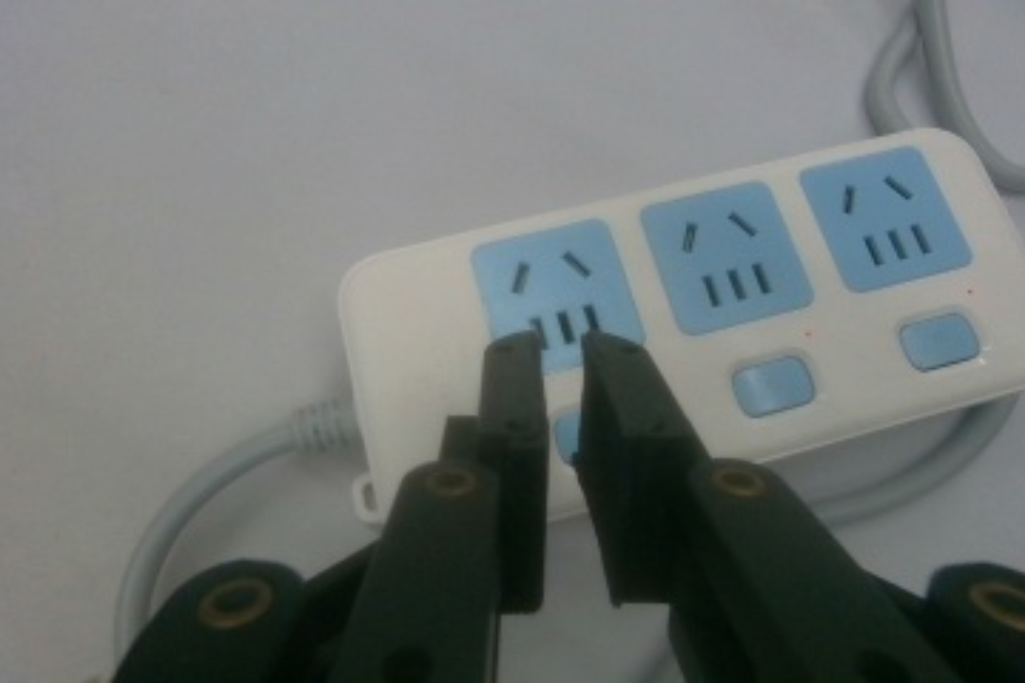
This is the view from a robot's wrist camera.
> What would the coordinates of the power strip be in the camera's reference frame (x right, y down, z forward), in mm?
(74, -14, 146)
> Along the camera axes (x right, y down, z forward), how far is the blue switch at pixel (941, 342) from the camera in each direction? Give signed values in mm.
(101, 0, 142)
